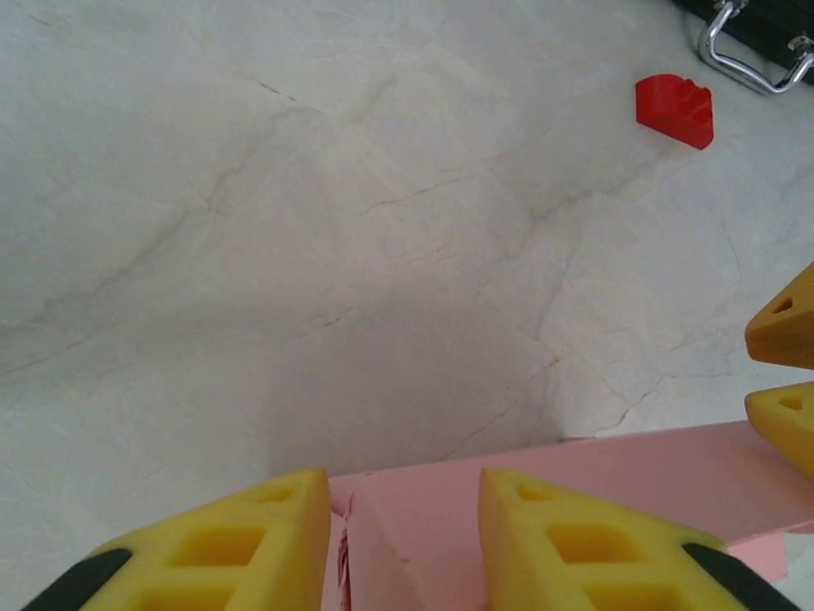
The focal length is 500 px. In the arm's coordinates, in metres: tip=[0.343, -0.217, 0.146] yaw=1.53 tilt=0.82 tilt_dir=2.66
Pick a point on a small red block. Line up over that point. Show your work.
Small red block: at (674, 107)
Going straight down, the gripper lands at: (350, 485)
Gap right in the image: about 0.244 m
Gap up in the image: about 0.223 m
Image right, in the arm's axes = (cos(yaw), sin(yaw)) = (cos(1.53), sin(1.53)) = (0.041, 0.999)
Image up, in the arm's axes = (-sin(yaw), cos(yaw)) = (-0.999, 0.041)
Move = gap right * image right + gap up * image up = 0.244 * (0.041, 0.999) + 0.223 * (-0.999, 0.041) = (-0.213, 0.253) m
New position = tip + move = (0.343, -0.217) + (-0.213, 0.253) = (0.130, 0.036) m
Length of the move = sqrt((-0.213)^2 + 0.253^2) = 0.331 m
Lined up before moving (within 0.02 m)? 0.331 >= 0.02, so no
